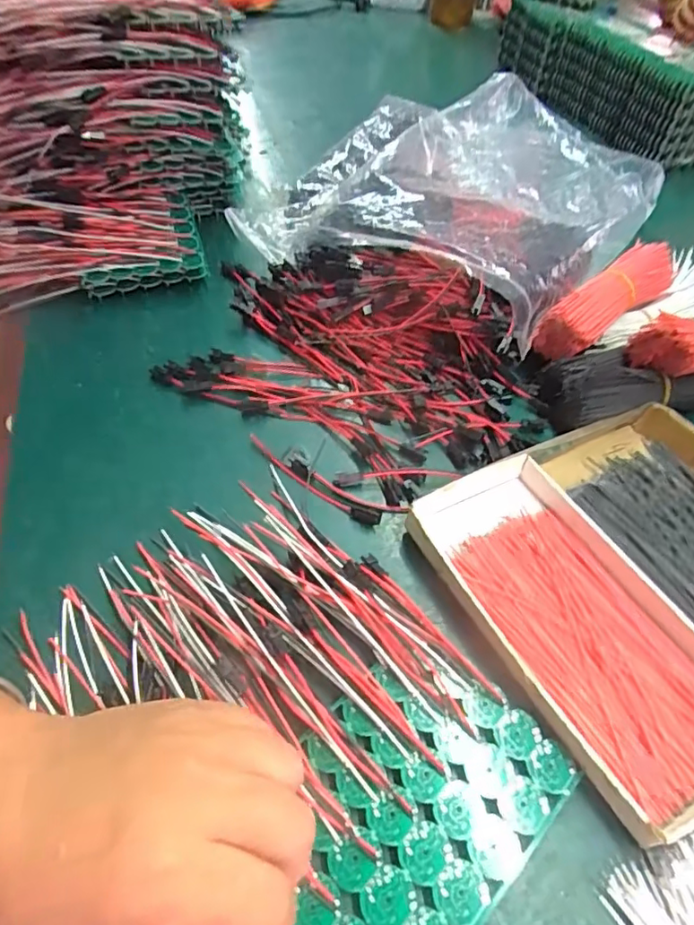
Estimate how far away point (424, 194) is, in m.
0.496
